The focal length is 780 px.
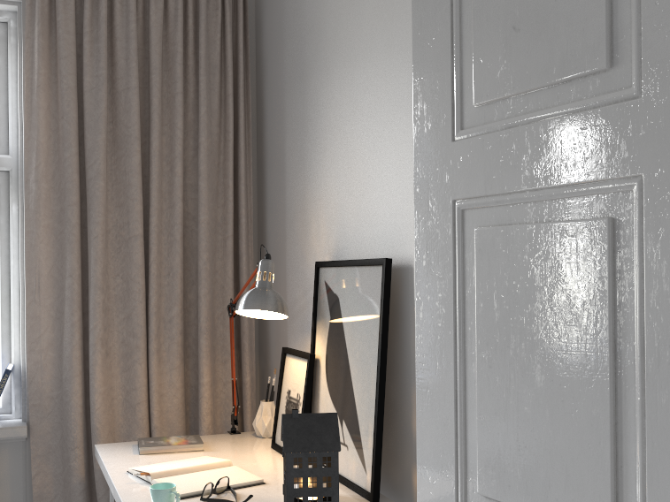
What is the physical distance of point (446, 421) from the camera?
1.53 m

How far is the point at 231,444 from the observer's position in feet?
8.64

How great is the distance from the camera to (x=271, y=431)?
2718mm

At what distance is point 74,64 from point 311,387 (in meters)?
1.45

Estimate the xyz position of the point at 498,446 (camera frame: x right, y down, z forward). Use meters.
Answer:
(0.29, 0.35, 1.40)

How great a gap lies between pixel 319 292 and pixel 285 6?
1116 mm

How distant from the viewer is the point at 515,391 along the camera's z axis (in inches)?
53.9

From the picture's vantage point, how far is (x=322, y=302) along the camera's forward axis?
2.38m

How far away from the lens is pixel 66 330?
276 cm

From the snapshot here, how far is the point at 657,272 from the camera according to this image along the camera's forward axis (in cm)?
114

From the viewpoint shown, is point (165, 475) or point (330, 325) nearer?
point (165, 475)

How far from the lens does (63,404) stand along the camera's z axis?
109 inches

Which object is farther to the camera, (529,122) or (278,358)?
(278,358)

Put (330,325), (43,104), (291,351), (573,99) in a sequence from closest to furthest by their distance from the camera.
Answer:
(573,99), (330,325), (291,351), (43,104)

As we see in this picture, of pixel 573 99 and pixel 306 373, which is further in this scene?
pixel 306 373

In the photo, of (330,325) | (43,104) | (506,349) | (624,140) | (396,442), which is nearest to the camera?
(624,140)

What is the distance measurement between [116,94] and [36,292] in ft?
2.56

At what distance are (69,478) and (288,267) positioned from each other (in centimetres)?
109

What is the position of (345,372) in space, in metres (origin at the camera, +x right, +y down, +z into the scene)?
(0.03, 0.34, 2.18)

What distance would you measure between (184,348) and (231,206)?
573 mm

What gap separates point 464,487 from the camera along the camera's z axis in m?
1.49

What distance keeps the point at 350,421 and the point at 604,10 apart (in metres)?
1.28

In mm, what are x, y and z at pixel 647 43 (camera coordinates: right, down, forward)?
(448, -297, 1154)
